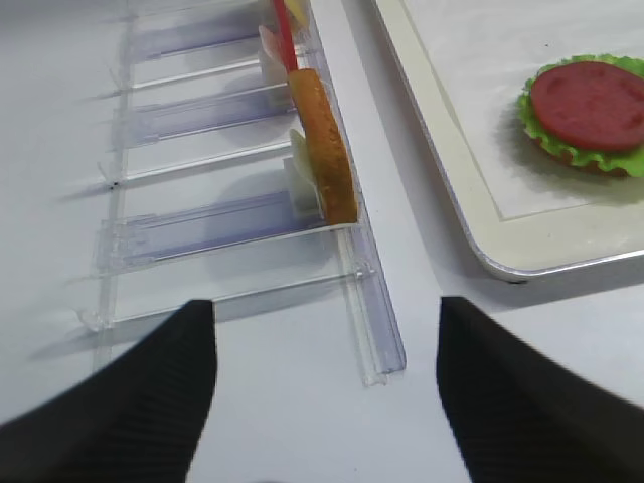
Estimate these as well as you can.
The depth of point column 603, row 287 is 29.2 centimeters.
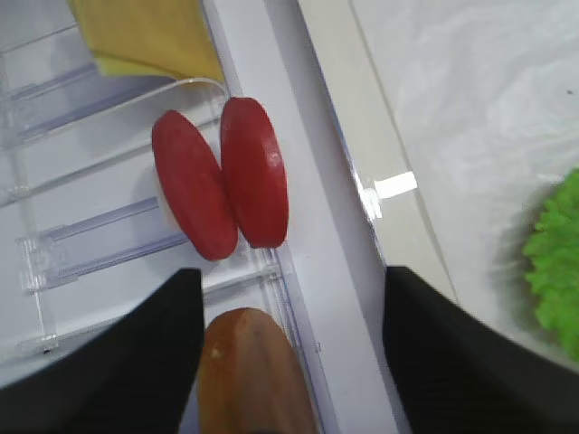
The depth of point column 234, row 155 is 23.6 centimeters.
